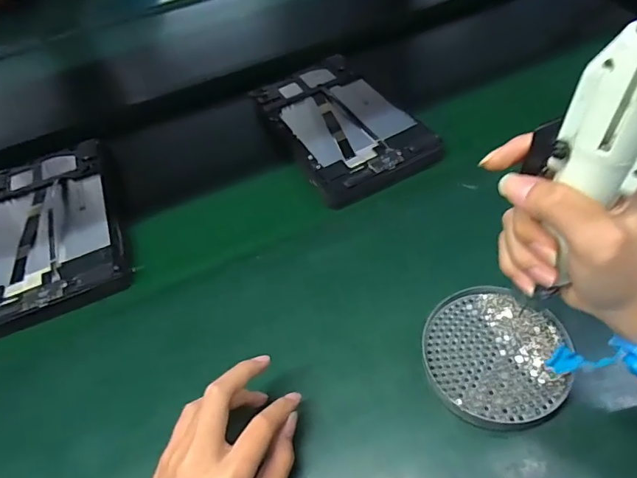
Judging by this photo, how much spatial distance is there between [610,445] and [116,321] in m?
0.423

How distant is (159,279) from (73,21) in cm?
97.5

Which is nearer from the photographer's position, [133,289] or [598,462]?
[598,462]

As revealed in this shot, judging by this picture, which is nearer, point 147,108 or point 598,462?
point 598,462

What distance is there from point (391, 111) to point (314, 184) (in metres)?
0.152

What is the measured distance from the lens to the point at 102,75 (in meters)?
1.263

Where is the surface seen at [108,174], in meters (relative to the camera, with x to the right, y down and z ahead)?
(-0.261, -0.081, 0.578)

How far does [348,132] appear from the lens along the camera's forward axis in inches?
21.73

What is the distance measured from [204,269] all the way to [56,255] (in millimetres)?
160

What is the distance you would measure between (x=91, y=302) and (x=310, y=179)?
25.5cm

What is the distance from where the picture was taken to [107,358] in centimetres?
40.5

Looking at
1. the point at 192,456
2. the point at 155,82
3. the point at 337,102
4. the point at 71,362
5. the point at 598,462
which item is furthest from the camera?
the point at 155,82

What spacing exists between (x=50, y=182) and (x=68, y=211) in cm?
6.4

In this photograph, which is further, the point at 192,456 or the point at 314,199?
the point at 314,199

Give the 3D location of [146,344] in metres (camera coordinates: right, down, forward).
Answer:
(-0.154, 0.095, 0.413)

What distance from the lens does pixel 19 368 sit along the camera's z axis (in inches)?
16.11

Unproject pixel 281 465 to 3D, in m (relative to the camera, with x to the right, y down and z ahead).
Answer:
(-0.025, 0.157, 0.315)

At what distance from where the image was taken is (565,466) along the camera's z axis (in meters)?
0.317

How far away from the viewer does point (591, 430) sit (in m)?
0.328

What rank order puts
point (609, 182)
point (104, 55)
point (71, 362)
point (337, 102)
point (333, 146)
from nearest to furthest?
point (609, 182) → point (71, 362) → point (333, 146) → point (337, 102) → point (104, 55)

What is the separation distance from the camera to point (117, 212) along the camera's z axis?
1.794 feet

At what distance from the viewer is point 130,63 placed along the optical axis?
1.286m

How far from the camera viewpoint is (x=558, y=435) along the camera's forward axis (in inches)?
12.96
